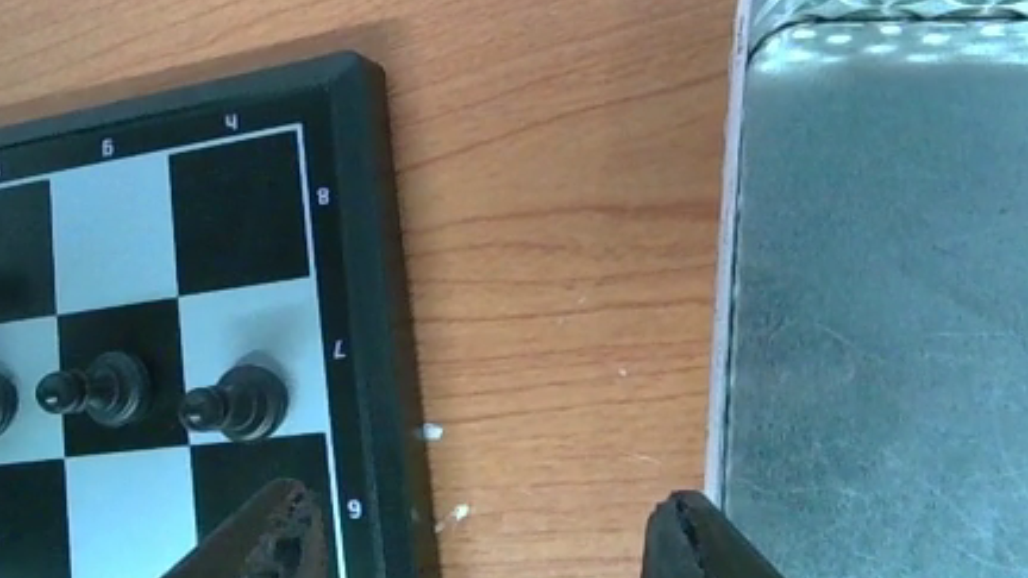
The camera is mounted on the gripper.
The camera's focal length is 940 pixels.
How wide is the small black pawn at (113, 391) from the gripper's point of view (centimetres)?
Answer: 1.2 cm
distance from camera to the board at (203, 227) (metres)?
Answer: 0.201 m
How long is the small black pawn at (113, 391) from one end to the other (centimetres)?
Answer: 2.3 cm
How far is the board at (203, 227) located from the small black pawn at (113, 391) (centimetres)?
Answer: 3.9 cm
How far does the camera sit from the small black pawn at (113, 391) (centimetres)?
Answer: 19.4 cm
